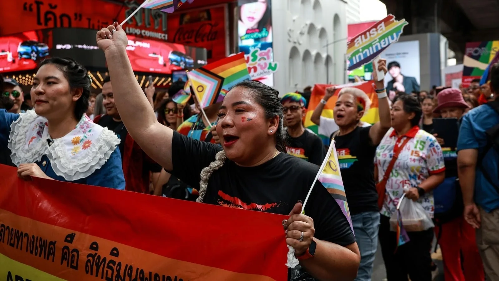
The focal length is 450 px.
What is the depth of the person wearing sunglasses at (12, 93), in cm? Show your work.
Endpoints: (12, 78), (13, 112)
Physical size ≈ 36.6 cm
Size in the image = √((13 - 12)² + (112 - 78)²) = 34 px
Distance = focal length × physical size / size in the image = 450 × 36.6 / 34 = 484.4 cm
